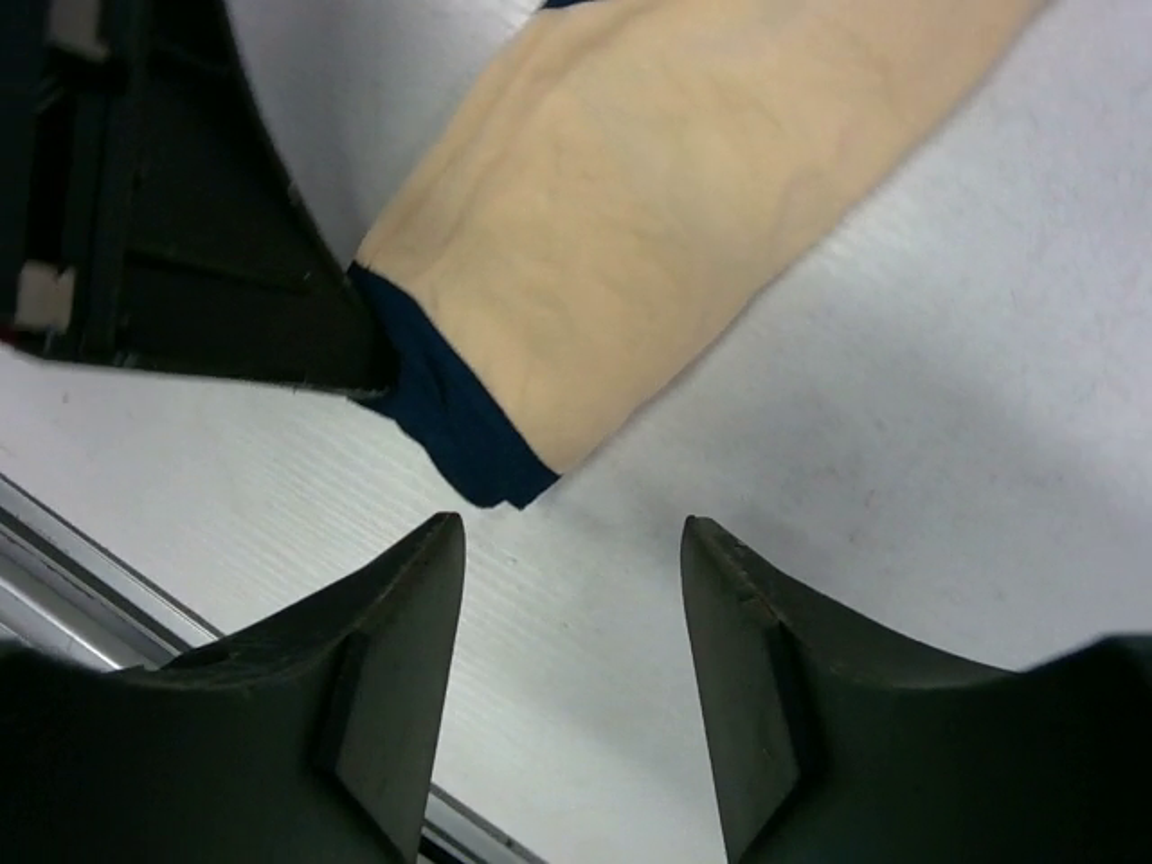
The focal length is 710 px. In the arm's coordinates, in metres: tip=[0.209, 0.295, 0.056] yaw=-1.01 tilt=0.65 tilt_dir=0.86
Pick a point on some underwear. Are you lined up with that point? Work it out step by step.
Underwear: at (666, 200)
Where the gripper would land if it went straight down: (604, 449)
Offset right in the image ~ 0.015 m
Offset up in the image ~ 0.067 m
Image right, in the arm's axes = (cos(yaw), sin(yaw)) = (cos(-1.01), sin(-1.01)) = (0.532, -0.847)
Image up, in the arm's axes = (-sin(yaw), cos(yaw)) = (0.847, 0.532)
Move = offset right * image right + offset up * image up = 0.015 * (0.532, -0.847) + 0.067 * (0.847, 0.532) = (0.065, 0.023) m
Goal = tip + move = (0.209, 0.295) + (0.065, 0.023) = (0.274, 0.318) m
Length of the move = sqrt(0.065**2 + 0.023**2) = 0.069 m
Lined up (within 0.02 m)? 0.069 >= 0.02, so no
